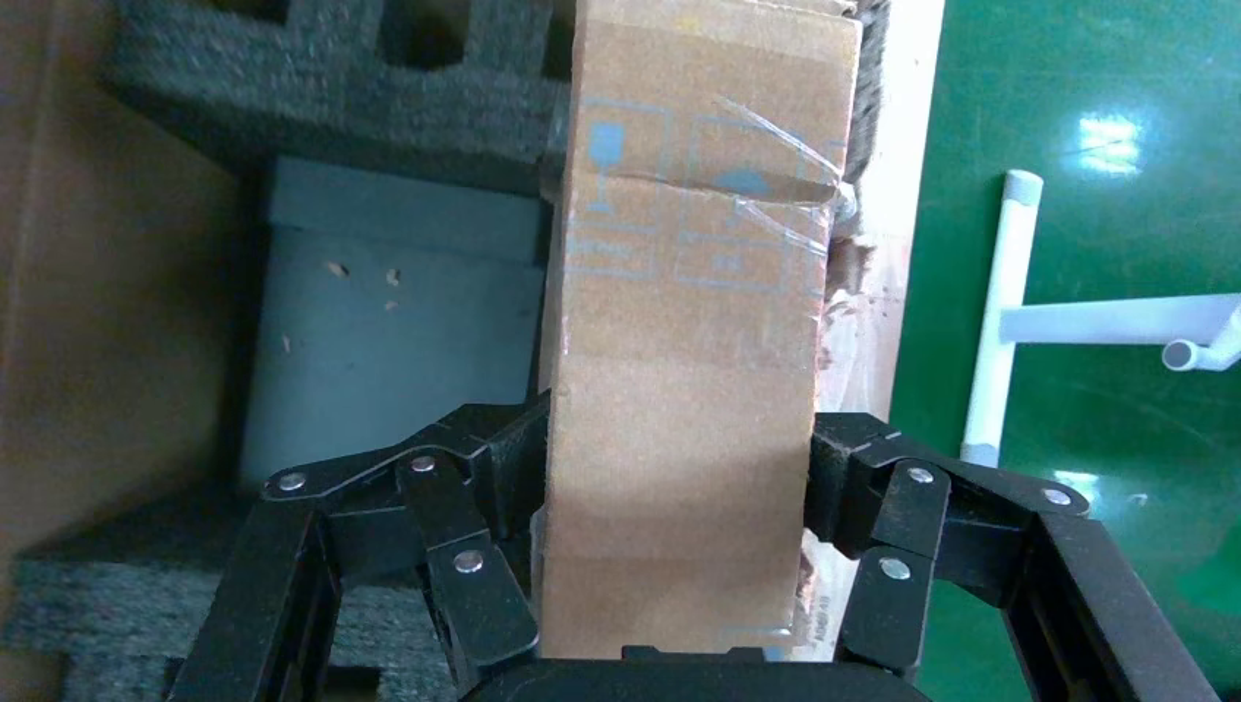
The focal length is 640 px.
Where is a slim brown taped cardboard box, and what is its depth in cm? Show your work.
Pixel: (713, 79)
Edge pixels: (558, 319), (815, 338)
Apparent span = sqrt((815 - 558)^2 + (338 - 319)^2) = 258 px
Physical span: about 5.0 cm
Distance = focal length * physical span / apparent span = 640 * 5.0 / 258 = 12.4 cm
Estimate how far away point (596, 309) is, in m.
0.119
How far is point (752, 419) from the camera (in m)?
0.125
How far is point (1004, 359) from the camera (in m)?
0.424
